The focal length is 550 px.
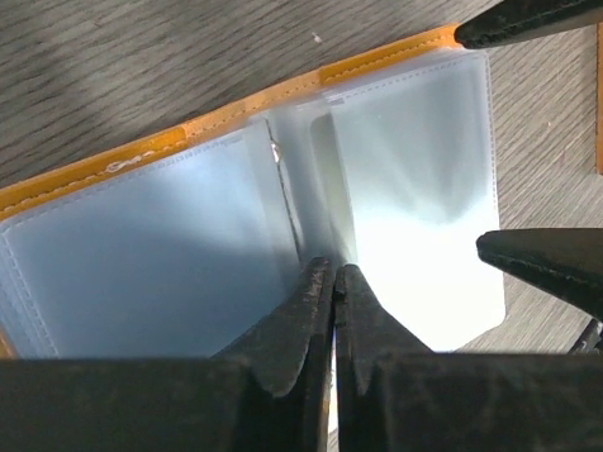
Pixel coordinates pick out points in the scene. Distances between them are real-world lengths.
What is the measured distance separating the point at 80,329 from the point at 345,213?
67 mm

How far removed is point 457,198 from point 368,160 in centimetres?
3.5

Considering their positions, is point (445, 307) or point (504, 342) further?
point (504, 342)

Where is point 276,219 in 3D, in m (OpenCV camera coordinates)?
(-0.006, -0.002, 0.133)

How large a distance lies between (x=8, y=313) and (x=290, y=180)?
0.217ft

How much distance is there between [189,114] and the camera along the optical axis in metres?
0.12

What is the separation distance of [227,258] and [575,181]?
19.6 centimetres

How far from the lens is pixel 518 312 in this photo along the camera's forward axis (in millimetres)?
241

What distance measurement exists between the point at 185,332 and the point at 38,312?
0.099ft

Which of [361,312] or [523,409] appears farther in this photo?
[361,312]

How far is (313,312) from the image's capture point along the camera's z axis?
10.4 centimetres

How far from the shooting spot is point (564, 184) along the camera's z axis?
0.802ft

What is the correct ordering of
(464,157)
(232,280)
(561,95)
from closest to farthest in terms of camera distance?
(232,280) < (464,157) < (561,95)

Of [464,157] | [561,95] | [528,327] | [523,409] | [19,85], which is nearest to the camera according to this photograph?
[523,409]

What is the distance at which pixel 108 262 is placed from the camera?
0.364 feet

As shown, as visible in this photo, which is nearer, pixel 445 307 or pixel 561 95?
pixel 445 307

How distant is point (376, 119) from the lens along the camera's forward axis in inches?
5.39

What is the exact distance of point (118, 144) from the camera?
0.377ft

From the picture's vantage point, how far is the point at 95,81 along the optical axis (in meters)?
0.11

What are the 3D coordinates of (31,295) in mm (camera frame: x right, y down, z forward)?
(-49, 13, 104)

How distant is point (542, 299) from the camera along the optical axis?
0.25 meters

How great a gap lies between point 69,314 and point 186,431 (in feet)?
0.28

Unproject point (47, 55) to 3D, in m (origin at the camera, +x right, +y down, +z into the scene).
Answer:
(-0.047, -0.032, 0.103)
